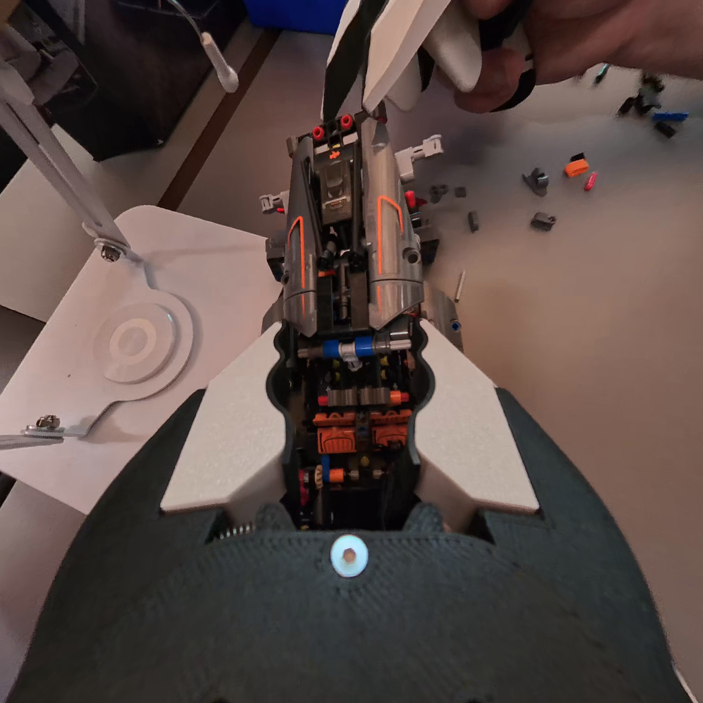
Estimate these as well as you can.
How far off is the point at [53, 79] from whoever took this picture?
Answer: ~22.0 centimeters
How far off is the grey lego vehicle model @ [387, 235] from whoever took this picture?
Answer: ~13.3 centimeters
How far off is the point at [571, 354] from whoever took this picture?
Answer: ~20.0 centimeters
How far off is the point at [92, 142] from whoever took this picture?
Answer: ~26.4 centimeters
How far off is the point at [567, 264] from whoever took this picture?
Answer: ~21.7 centimeters
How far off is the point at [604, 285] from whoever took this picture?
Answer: ~21.1 centimeters
